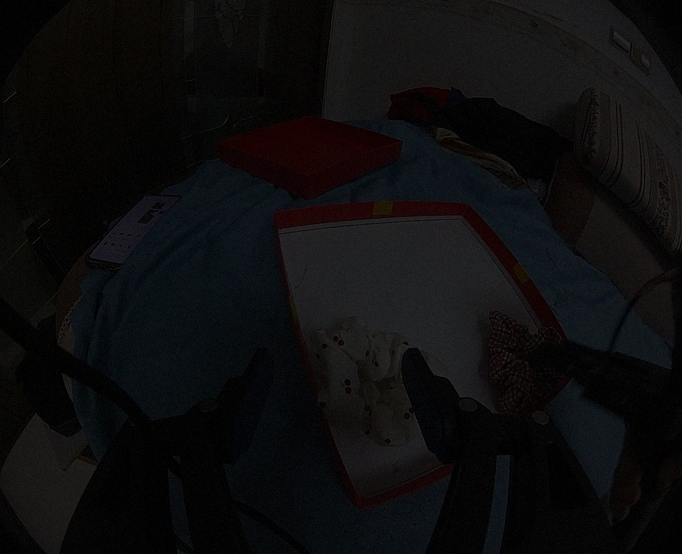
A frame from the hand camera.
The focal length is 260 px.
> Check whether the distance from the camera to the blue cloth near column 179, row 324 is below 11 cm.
No
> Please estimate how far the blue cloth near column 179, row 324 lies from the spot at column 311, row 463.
15.1 cm
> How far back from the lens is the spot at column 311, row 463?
14.1 cm
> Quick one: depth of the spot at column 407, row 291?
24.1 cm
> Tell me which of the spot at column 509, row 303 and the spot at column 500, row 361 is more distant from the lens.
The spot at column 509, row 303
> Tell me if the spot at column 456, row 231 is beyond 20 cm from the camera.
Yes
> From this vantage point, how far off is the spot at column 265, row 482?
12.7 cm
